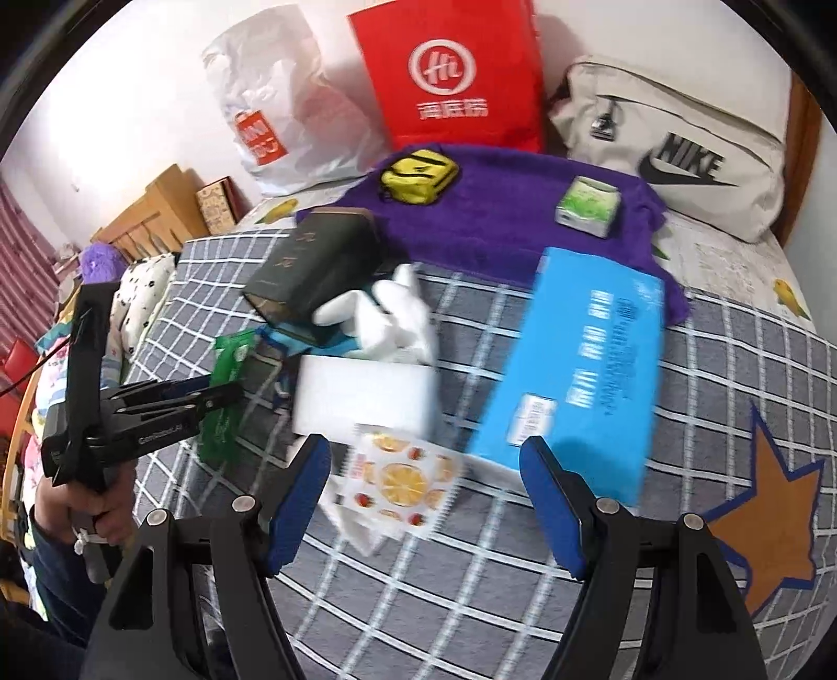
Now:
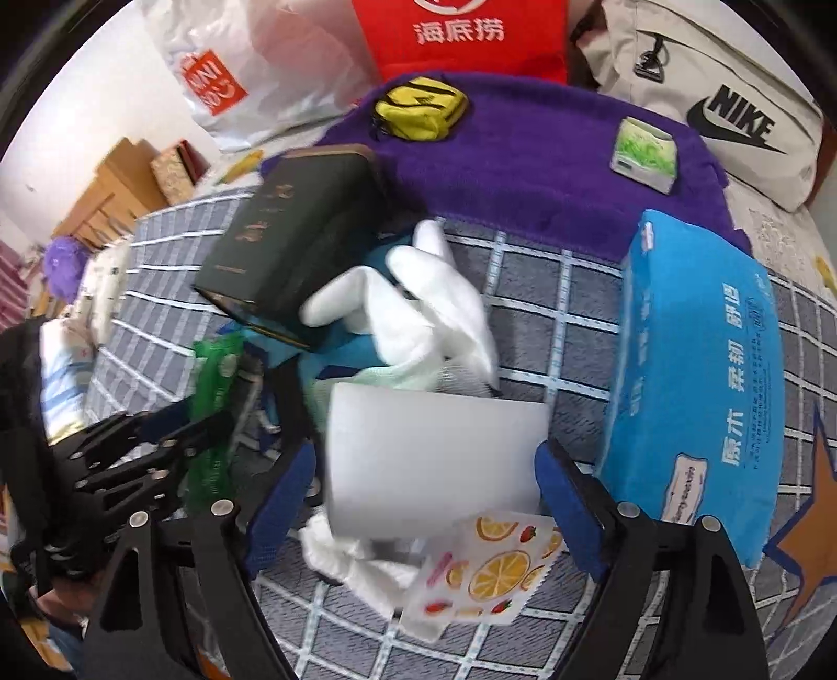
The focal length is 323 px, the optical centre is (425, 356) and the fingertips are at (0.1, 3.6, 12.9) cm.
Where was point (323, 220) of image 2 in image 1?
[335, 257]
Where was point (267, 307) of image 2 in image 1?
[293, 308]
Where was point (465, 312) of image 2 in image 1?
[415, 320]
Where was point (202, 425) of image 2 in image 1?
[219, 389]
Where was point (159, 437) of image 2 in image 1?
[186, 392]
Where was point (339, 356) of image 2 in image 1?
[335, 350]
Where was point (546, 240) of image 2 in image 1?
[491, 278]
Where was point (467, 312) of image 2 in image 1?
[417, 320]
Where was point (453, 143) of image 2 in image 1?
[437, 206]
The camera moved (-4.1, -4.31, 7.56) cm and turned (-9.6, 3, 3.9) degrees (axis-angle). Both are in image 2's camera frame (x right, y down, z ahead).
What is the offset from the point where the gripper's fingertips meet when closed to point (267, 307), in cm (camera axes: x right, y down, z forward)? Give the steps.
Match in image 1: (293, 308)
Lens distortion: small
Without the rotation = (293, 308) rotated by (9.6, -3, -3.9) degrees = (262, 259)
Shift in y = 259 - 307 = -48 px
Pixels from centre = 259 - 356 = -97 px
Depth = (focal length × move down - pixels from centre × move ahead) / shift = (323 × (-4.31) - (-97) × 7.56) / (-48) = (-1392.13 - (-733.32)) / (-48) = -658.81 / (-48) = 13.7 cm
Right of the camera ≈ -7.4 cm
Down from the camera ≈ -2.3 cm
From the fingertips = (right, down, depth) - fingertips = (-7.4, -2.3, 13.7) - (0.1, 3.6, 12.9) = (-7.5, -5.9, 0.8) cm
Between the fingers? no
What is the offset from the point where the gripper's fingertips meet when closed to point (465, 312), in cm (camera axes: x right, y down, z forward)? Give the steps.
Match in image 1: (415, 320)
Lens distortion: small
Without the rotation = (415, 320) rotated by (9.6, -3, -3.9) degrees = (393, 265)
Shift in x = 393 - 465 = -72 px
Pixels from centre = 393 - 425 = -32 px
Depth = (focal length × move right - pixels from centre × move ahead) / shift = (323 × (-4.1) - (-32) × 7.56) / (-72) = (-1324.3 - (-241.92)) / (-72) = -1082.38 / (-72) = 15.0 cm
Right of the camera = (x - centre x) × depth / focal length = (465 - 425) × 15.0 / 323 = 1.9 cm
Down from the camera = (y - centre y) × depth / focal length = (312 - 356) × 15.0 / 323 = -2.0 cm
From the fingertips = (right, down, depth) - fingertips = (1.9, -2.0, 15.0) - (0.1, 3.6, 12.9) = (1.8, -5.6, 2.1) cm
Between the fingers? no
